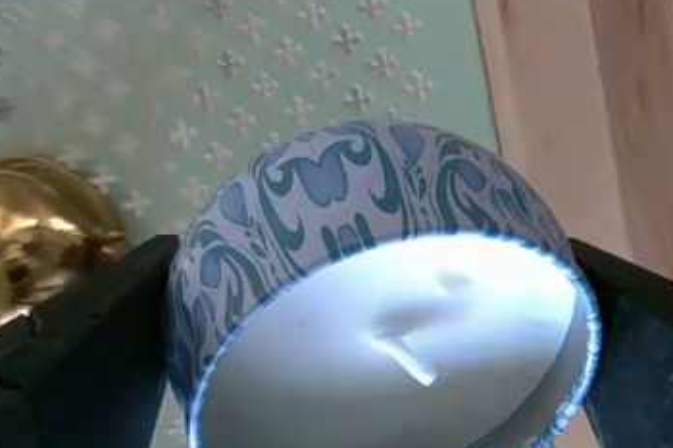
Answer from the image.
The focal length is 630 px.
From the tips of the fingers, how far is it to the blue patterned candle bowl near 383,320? 2.0 centimeters
